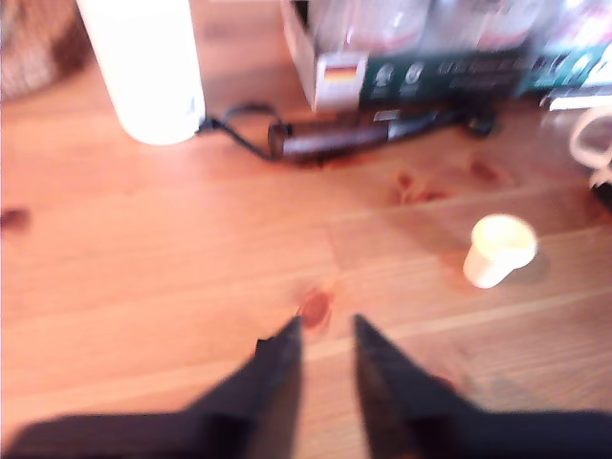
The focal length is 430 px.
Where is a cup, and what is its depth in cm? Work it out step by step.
Location: (504, 241)
Edges: (463, 269), (529, 225)
Span in pixels = sqrt((529 - 463)^2 + (269 - 225)^2) = 79 px
Actual span ≈ 4.9 cm
Distance = focal length * actual span / span in pixels = 430 * 4.9 / 79 = 26.7 cm
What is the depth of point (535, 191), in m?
0.353
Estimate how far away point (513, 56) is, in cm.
38.3
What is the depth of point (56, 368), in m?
0.250
